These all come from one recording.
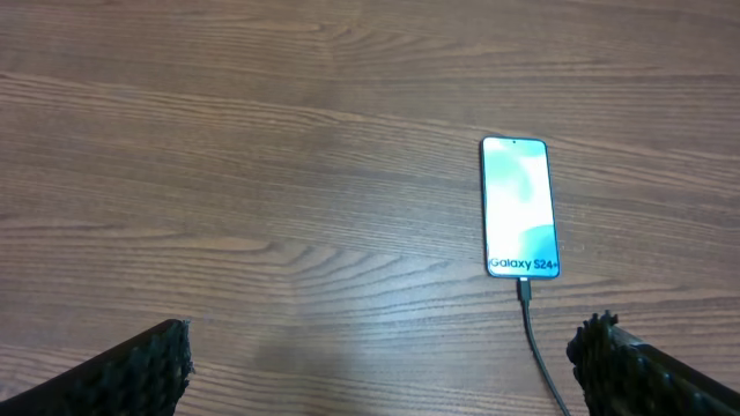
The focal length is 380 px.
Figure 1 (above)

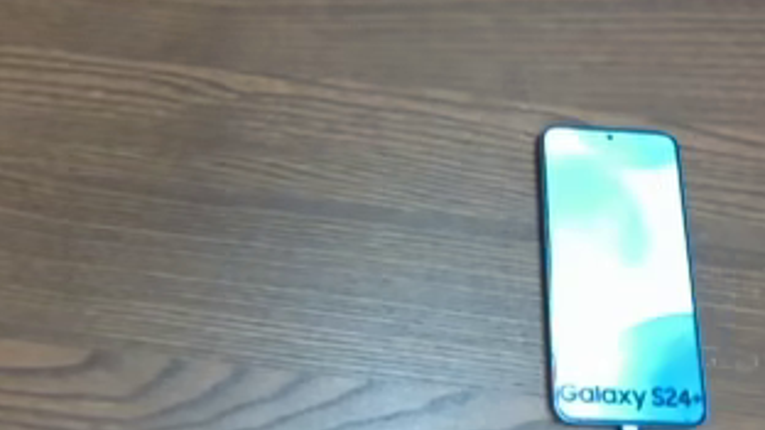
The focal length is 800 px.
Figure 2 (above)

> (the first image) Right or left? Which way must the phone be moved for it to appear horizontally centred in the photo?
left
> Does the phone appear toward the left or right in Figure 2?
right
